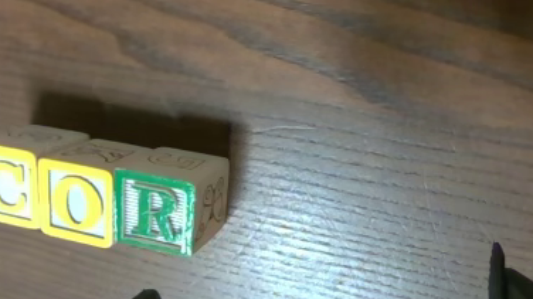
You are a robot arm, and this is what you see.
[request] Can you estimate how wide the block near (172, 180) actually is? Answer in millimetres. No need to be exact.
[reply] 40 mm.
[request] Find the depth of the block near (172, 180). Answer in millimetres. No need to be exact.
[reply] 151 mm.
